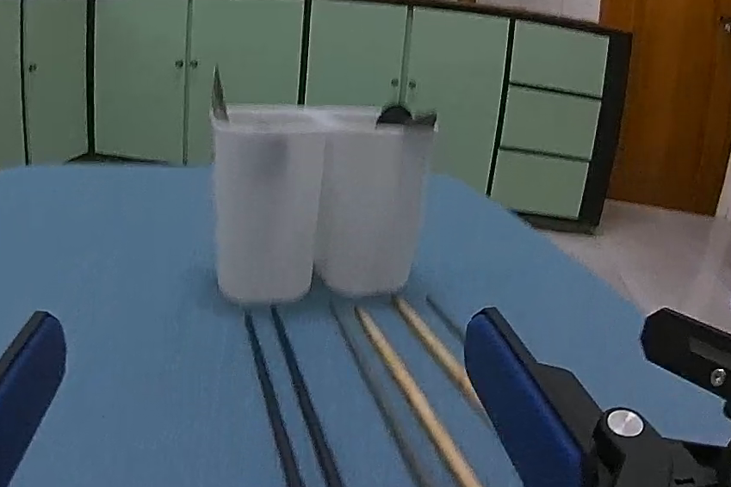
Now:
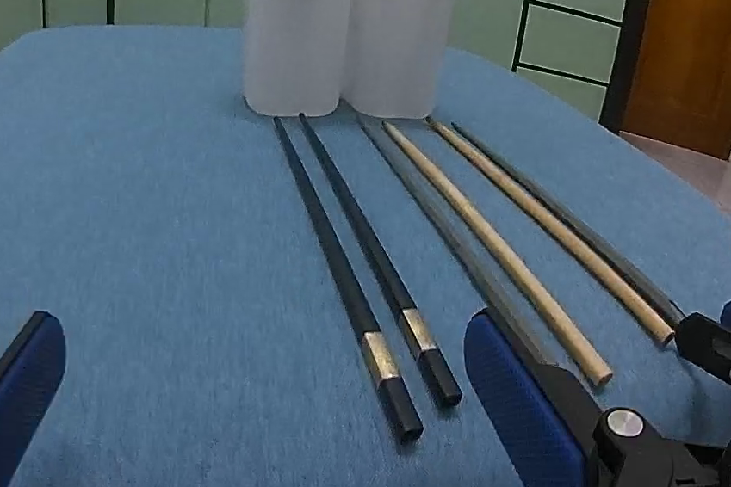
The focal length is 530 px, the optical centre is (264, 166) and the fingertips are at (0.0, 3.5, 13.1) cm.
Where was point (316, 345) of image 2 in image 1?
out of view
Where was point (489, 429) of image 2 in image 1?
out of view
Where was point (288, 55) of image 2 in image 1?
[258, 243]
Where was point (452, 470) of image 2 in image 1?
out of view
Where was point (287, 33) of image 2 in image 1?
[255, 229]
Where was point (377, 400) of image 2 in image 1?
out of view
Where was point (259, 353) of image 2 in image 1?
out of view
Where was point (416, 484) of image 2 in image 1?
out of view
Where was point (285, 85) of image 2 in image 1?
[256, 274]
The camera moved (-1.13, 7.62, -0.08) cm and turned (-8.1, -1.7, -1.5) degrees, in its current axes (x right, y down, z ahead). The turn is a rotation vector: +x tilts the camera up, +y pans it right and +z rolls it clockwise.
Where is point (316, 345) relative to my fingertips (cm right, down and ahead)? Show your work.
Same point in image 1: out of view, so can't triangulate
Estimated depth ≈ 16.5 cm
Right of the camera ≈ 1.7 cm
Down from the camera ≈ 5.8 cm
Offset = (right, down, depth) − fingertips = (1.7, 5.8, 16.5) − (0.0, 3.5, 13.1) = (1.7, 2.3, 3.4) cm
Would closing now pinch that exact spot? no
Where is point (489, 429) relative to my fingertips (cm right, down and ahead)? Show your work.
Same point in image 1: out of view, so can't triangulate
Estimated depth ≈ 13.3 cm
Right of the camera ≈ 6.7 cm
Down from the camera ≈ 7.8 cm
Offset = (right, down, depth) − fingertips = (6.7, 7.8, 13.3) − (0.0, 3.5, 13.1) = (6.7, 4.3, 0.2) cm
Would closing now pinch that exact spot? no
